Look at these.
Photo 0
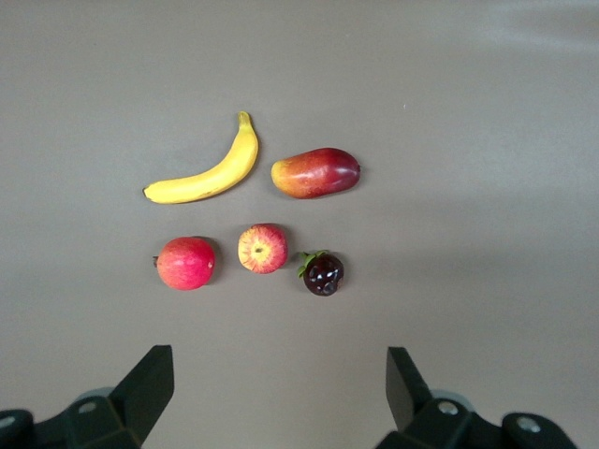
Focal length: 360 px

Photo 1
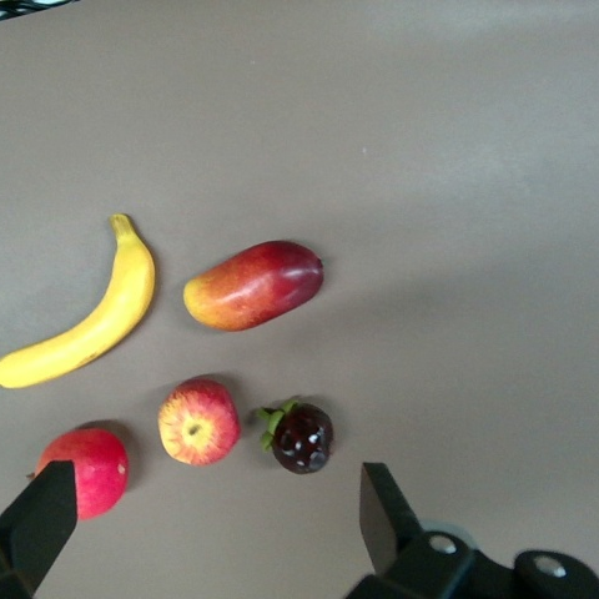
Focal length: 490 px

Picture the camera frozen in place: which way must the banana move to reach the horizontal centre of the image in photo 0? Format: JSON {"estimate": "right"}
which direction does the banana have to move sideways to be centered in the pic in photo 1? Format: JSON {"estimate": "right"}
